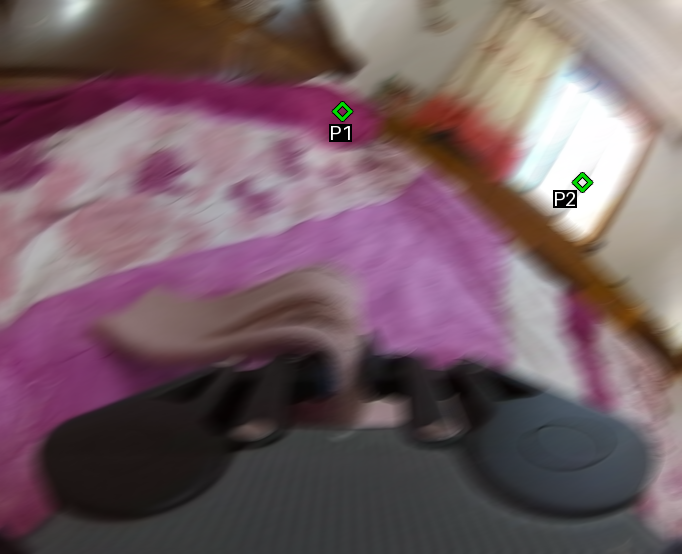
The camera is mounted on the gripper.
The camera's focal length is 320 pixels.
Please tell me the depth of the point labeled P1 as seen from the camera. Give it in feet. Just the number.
3.4
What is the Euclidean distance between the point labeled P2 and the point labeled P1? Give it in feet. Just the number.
8.5
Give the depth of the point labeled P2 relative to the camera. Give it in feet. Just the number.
7.6
